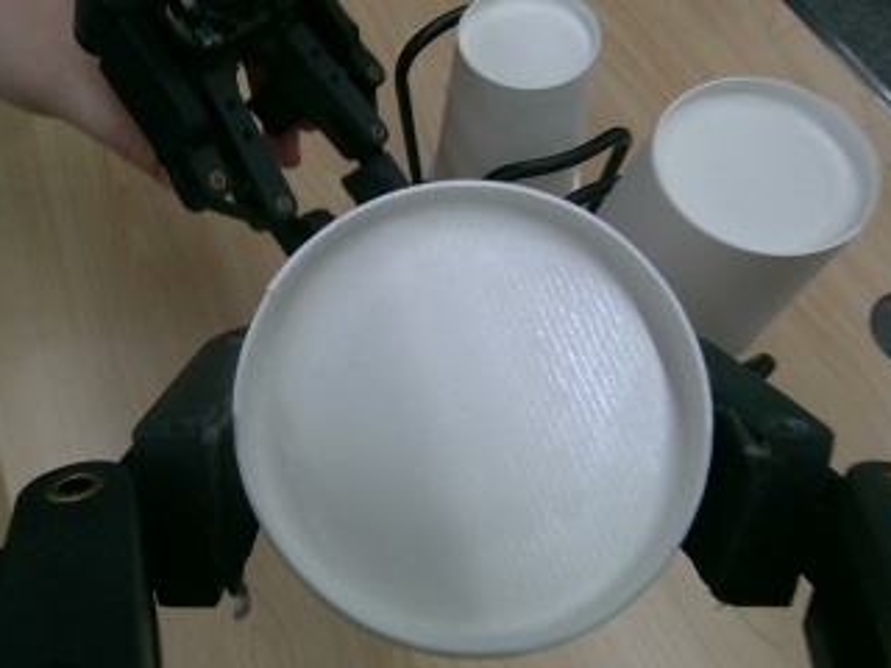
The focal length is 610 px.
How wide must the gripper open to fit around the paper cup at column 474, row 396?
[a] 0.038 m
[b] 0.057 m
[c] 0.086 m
b

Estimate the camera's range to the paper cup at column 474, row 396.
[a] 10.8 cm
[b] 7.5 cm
b

